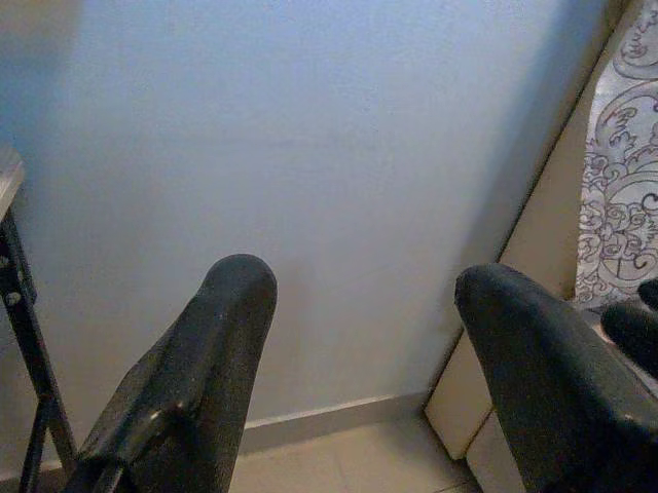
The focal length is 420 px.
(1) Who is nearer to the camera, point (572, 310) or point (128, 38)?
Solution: Point (572, 310) is in front.
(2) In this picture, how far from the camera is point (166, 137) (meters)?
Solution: About 0.439 metres from the camera.
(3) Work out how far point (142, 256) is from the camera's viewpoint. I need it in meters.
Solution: It's 0.515 metres away.
